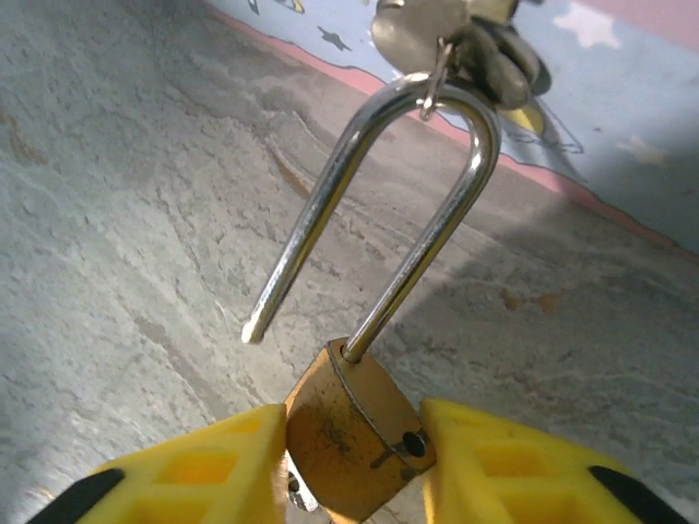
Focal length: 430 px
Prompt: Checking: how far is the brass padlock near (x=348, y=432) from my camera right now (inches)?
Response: 3.1 inches

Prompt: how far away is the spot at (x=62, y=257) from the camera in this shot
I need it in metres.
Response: 0.124 metres

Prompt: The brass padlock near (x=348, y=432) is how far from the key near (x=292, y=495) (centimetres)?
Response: 3.1 centimetres

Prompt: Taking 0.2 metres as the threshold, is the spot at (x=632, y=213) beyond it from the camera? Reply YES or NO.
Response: NO

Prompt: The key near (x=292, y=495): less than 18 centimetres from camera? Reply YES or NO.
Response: YES

